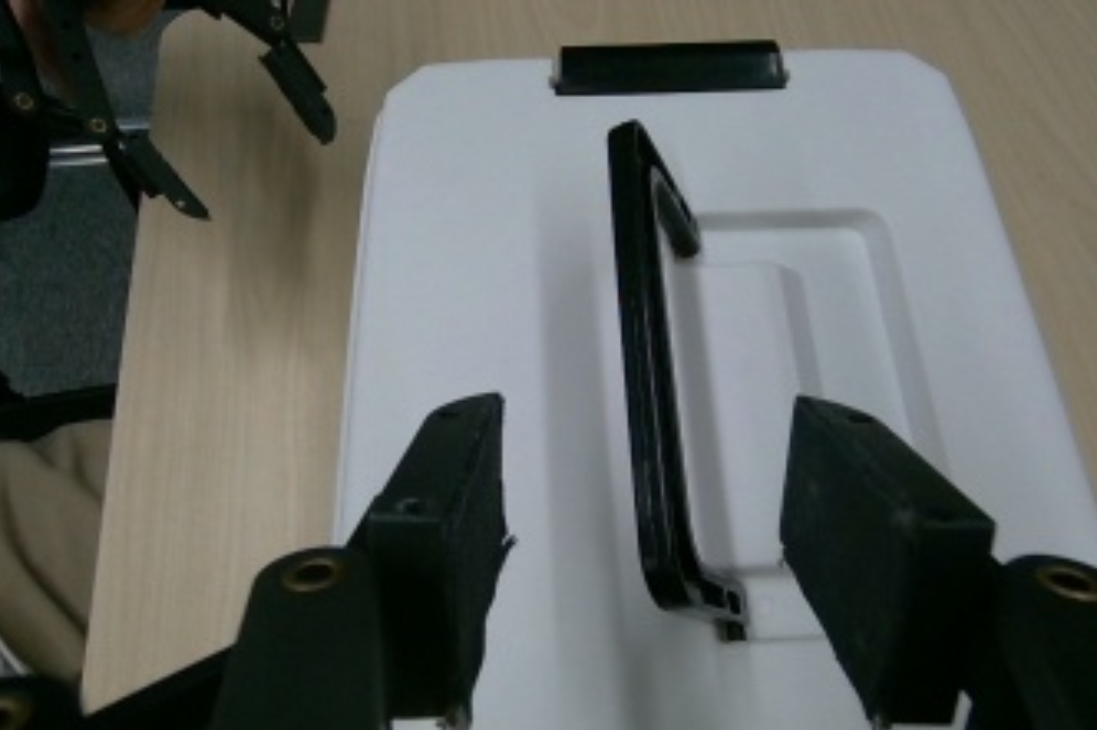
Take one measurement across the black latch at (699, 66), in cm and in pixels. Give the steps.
True size ~ 6.9 cm
Opposite edges: (556, 72), (780, 64)
Apparent size = sqrt((780 - 556)**2 + (72 - 64)**2) = 224 px
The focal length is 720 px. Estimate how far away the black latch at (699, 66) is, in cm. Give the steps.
Distance from the camera = focal length * true size / apparent size = 720 * 6.9 / 224 = 22.2 cm
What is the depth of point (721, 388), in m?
0.180
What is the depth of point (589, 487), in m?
0.165
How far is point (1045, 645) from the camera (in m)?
0.058
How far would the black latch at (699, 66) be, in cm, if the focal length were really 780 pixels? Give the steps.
Distance from the camera = focal length * true size / apparent size = 780 * 6.9 / 224 = 24.0 cm
